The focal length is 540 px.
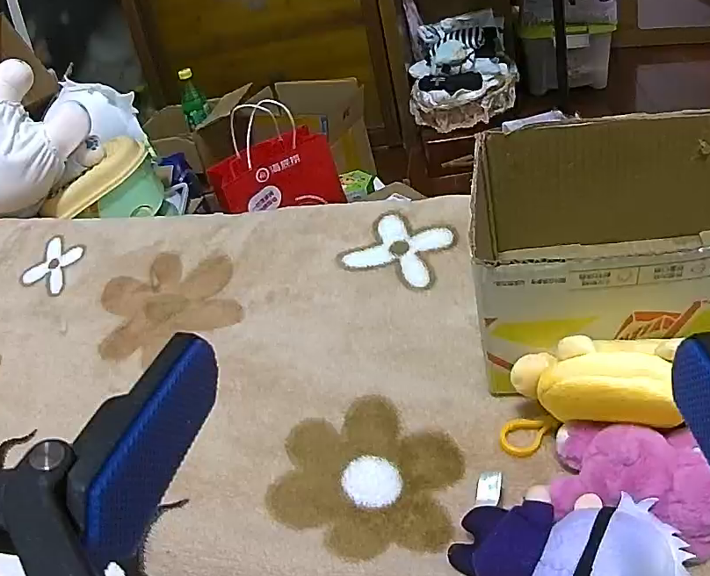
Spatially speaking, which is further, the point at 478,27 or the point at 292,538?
the point at 478,27

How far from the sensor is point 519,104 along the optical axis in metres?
1.444

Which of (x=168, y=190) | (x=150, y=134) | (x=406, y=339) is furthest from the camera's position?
(x=150, y=134)

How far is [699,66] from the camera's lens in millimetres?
1499

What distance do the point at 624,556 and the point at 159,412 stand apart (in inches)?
7.73

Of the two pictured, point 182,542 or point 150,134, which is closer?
point 182,542

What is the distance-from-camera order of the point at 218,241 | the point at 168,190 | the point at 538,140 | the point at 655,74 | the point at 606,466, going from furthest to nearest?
the point at 655,74 > the point at 168,190 > the point at 218,241 > the point at 538,140 > the point at 606,466

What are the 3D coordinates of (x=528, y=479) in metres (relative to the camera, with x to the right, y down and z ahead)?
(0.091, 0.111, 0.280)

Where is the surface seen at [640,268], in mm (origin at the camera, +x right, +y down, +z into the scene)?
(135, -6, 234)

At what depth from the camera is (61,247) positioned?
0.578 m

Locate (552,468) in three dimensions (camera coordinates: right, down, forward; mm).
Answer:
(105, 106, 281)

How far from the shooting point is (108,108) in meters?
0.935

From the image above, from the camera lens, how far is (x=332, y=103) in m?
1.178

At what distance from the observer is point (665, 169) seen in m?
0.337

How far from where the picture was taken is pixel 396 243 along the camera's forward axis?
0.462m

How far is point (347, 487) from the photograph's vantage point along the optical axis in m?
0.311

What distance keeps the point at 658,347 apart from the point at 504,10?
1.455m

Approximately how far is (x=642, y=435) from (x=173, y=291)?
0.403m

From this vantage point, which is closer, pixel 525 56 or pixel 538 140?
pixel 538 140

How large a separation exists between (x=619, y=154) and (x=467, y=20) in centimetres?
112.4

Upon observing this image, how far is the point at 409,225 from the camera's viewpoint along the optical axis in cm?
47.5

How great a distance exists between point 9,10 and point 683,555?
6.104 feet

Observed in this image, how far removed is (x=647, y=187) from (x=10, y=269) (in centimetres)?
67.8
